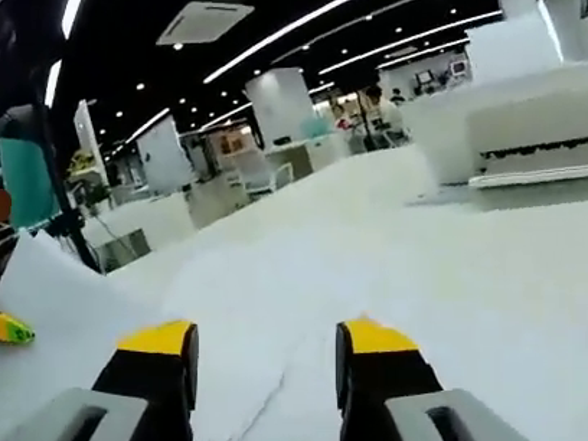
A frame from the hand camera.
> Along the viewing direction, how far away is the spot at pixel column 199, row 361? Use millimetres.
Around 220 mm.
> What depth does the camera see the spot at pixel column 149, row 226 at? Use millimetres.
Around 1871 mm.
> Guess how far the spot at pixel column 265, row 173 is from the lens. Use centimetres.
The spot at pixel column 265, row 173 sits about 341.8 cm away.
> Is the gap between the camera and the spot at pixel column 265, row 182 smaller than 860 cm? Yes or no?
Yes
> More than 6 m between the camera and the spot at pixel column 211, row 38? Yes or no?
No
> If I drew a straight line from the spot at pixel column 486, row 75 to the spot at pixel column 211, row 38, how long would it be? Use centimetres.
My estimate is 377.3 cm.
